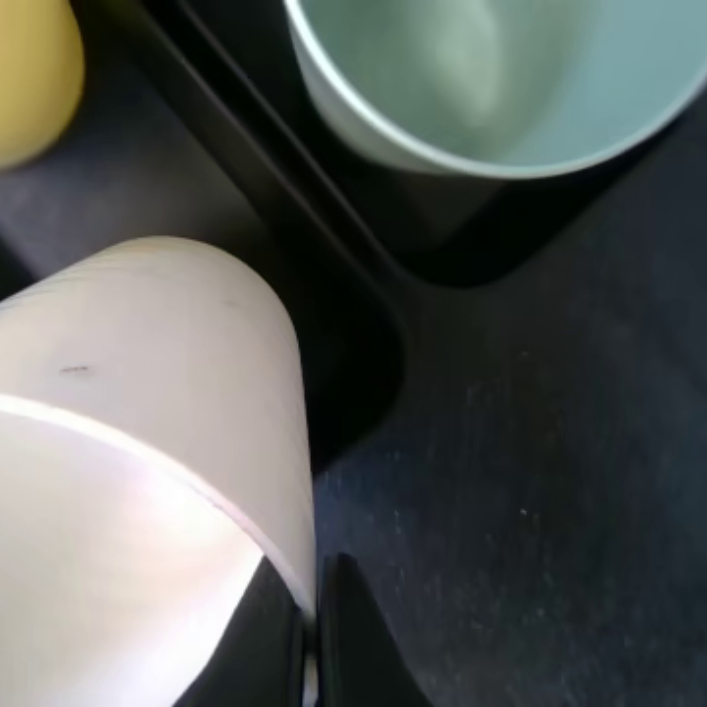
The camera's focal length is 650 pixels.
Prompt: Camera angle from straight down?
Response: 14 deg

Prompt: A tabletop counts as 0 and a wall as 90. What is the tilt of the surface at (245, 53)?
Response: 3 deg

